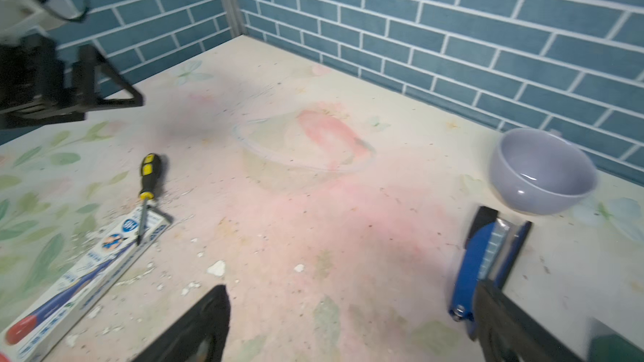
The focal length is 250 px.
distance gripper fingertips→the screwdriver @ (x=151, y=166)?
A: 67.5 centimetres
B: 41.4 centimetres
B: 41.4 centimetres
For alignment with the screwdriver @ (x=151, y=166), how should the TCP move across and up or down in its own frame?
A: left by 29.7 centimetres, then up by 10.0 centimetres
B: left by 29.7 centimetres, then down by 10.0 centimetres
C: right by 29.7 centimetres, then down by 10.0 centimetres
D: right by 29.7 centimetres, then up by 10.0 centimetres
B: left by 29.7 centimetres, then down by 10.0 centimetres
